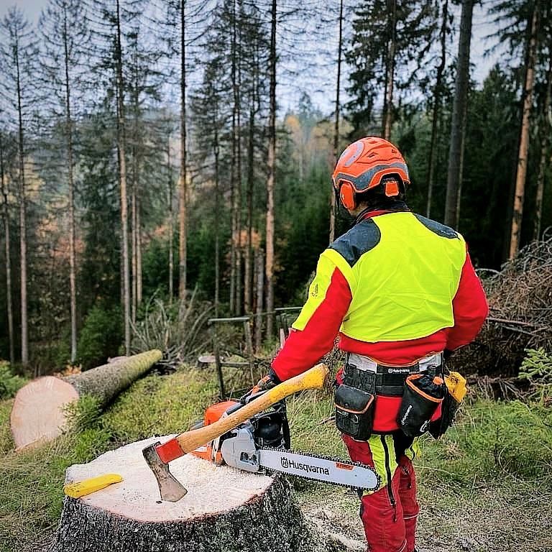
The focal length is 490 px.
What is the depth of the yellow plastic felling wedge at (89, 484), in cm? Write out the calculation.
Edges: (64, 493), (122, 478)
Real size ≈ 30.2 cm
Apparent size = sqrt((122 - 64)^2 + (493 - 478)^2) = 60 px
Depth = focal length * real size / apparent size = 490 * 30.2 / 60 = 246.6 cm
